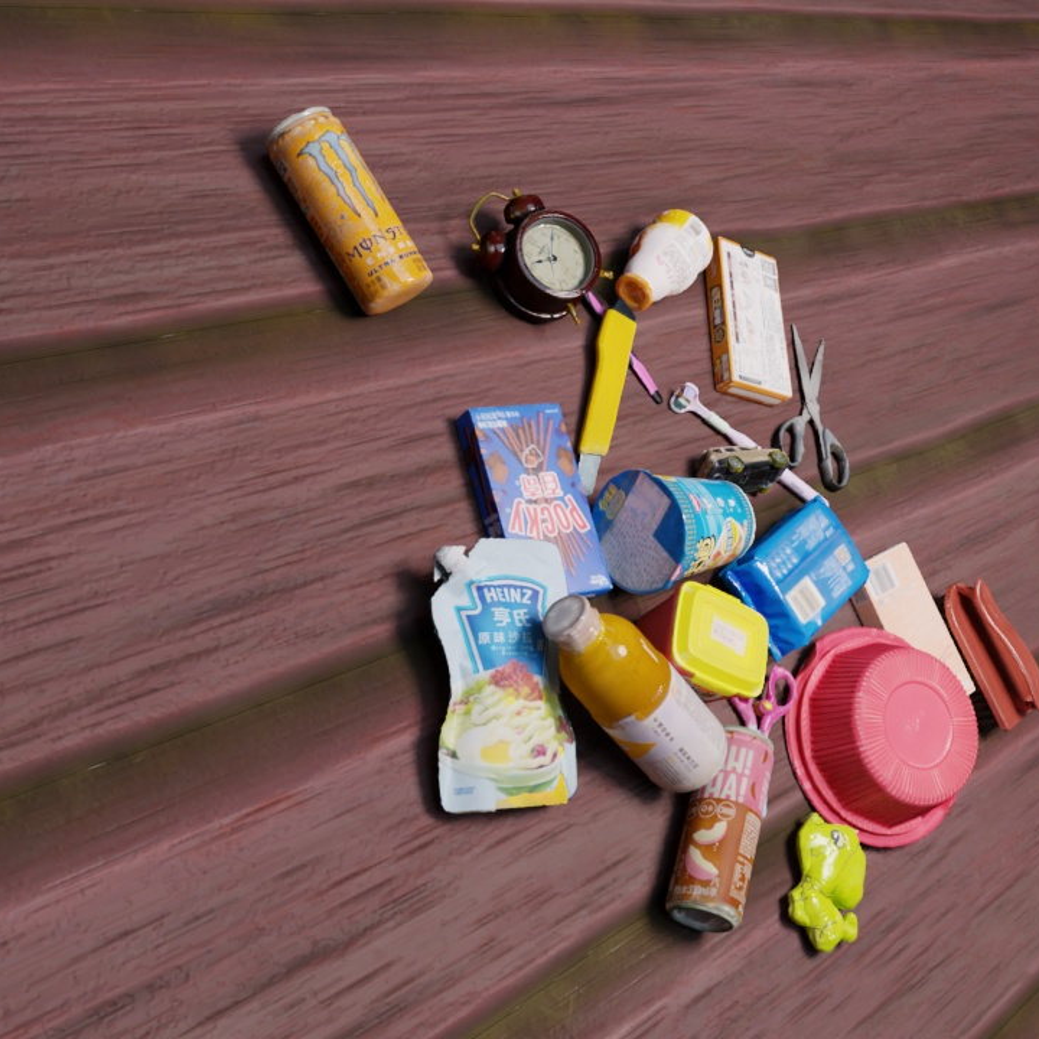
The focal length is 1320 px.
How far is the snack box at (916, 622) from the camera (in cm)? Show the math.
Opposite edges: (895, 546), (966, 694)
Actual span ≈ 15.4 cm
Span in the image = √((966 - 895)² + (694 - 546)²) = 164 px
Distance = focal length × actual span / span in the image = 1320 × 15.4 / 164 = 124.0 cm
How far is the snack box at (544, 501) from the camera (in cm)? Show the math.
Opposite edges: (514, 404), (569, 592)
Actual span ≈ 15.0 cm
Span in the image = √((569 - 514)² + (592 - 404)²) = 196 px
Distance = focal length × actual span / span in the image = 1320 × 15.0 / 196 = 101.0 cm
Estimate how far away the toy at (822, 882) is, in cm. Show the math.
Opposite edges: (836, 823), (818, 952)
Actual span ≈ 10.5 cm
Span in the image = √((836 - 818)² + (952 - 823)²) = 130 px
Distance = focal length × actual span / span in the image = 1320 × 10.5 / 130 = 106.6 cm
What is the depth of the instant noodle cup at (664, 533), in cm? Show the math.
Opposite edges: (595, 525), (756, 525)
Actual span ≈ 12.9 cm
Span in the image = 756 - 595 = 161 px
Distance = focal length × actual span / span in the image = 1320 × 12.9 / 161 = 105.8 cm
